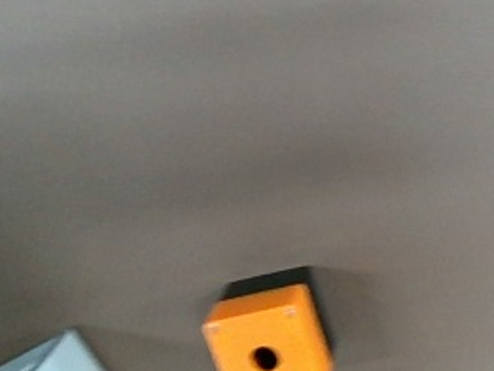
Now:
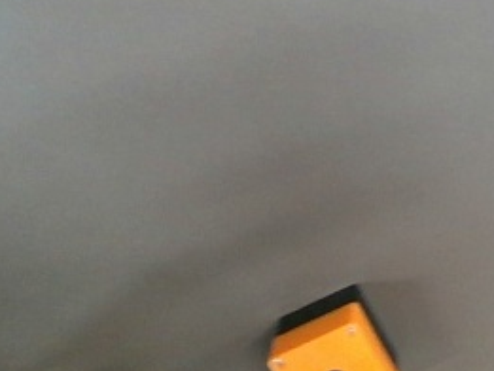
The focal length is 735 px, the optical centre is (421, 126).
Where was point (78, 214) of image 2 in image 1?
[49, 142]
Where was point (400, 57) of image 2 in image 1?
[394, 53]
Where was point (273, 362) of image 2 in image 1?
[209, 326]
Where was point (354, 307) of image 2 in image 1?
[300, 289]
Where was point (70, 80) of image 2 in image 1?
[66, 9]
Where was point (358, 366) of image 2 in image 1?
[292, 347]
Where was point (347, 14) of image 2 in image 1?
out of view
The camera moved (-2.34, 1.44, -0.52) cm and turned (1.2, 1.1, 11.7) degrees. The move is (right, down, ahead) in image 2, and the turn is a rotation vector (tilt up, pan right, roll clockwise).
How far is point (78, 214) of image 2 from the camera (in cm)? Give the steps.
In image 1: (49, 142)
Lens distortion: small
Without the rotation = (49, 142) rotated by (-1.2, -1.1, -11.7) degrees = (43, 235)
Parallax in x = 43 - 78 = -35 px
Pixels from centre = 43 - 421 = -378 px
Depth = (focal length · move right - pixels from centre · move ahead) / parallax = (735 · (-2.34) - (-378) · (-0.52)) / (-35) = (-1719.9 - 196.56) / (-35) = -1916.46 / (-35) = 54.8 cm
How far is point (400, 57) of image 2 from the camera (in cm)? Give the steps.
In image 1: (394, 53)
Lens distortion: small
Without the rotation = (394, 53) rotated by (-1.2, -1.1, -11.7) degrees = (367, 77)
Parallax in x = 367 - 400 = -33 px
Pixels from centre = 367 - 421 = -54 px
Depth = (focal length · move right - pixels from centre · move ahead) / parallax = (735 · (-2.34) - (-54) · (-0.52)) / (-33) = (-1719.9 - 28.08) / (-33) = -1747.98 / (-33) = 53.0 cm
